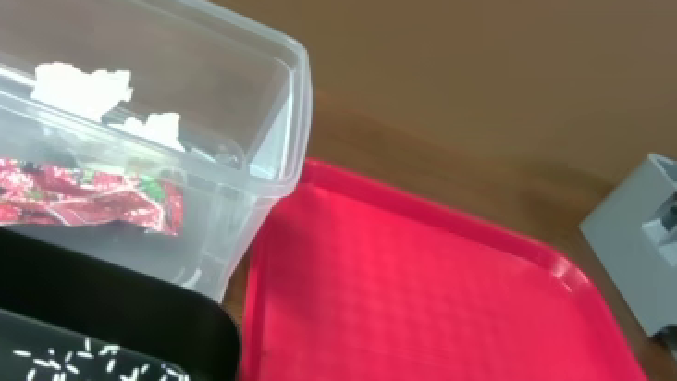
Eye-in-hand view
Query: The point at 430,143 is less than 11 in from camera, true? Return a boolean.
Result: False
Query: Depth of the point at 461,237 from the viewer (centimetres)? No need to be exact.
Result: Its depth is about 50 cm.
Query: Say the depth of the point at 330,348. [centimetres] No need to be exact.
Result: I'd estimate 34 cm.
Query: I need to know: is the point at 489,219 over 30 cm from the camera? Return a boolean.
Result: True
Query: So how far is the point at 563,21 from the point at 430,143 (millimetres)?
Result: It's about 174 mm.
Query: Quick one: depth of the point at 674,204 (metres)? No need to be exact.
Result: Its depth is about 0.54 m.
